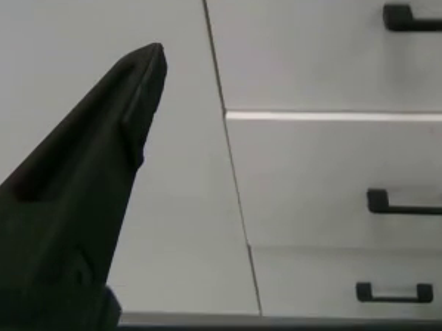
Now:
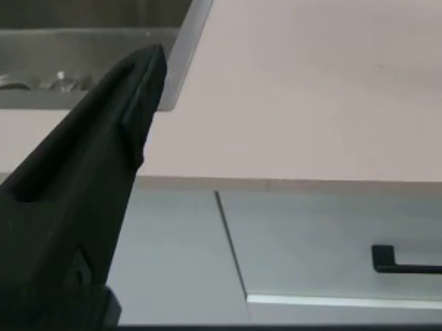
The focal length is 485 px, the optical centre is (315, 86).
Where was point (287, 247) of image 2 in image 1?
out of view
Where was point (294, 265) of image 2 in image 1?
[285, 34]
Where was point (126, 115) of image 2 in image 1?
on the gripper
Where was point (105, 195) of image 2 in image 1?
on the gripper
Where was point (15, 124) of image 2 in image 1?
out of view
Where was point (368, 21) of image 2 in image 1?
out of view
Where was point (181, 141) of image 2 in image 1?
out of view
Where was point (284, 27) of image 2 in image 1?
out of view
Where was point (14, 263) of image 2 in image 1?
on the gripper
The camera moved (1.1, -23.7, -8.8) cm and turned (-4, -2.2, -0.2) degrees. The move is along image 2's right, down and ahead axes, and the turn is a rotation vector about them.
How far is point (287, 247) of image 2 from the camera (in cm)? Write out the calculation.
Match in image 1: out of view, so can't triangulate
Depth ≈ 43.8 cm
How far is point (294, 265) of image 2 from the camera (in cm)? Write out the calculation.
Match in image 1: (285, 34)
Lens distortion: small
Without the rotation = (285, 34) rotated by (4, 2.2, 0.2) degrees = (304, -1)
Parallax in y = -1 − 265 = -266 px
Pixels from centre = -1 − 86 = -87 px
Depth = (focal length × move down − pixels from centre × move ahead) ÷ parallax = (485 × (-23.7) − (-87) × (-8.8)) ÷ (-266) = (-11494.5 − 765.6) ÷ (-266) = -12260.1 ÷ (-266) = 46.1 cm
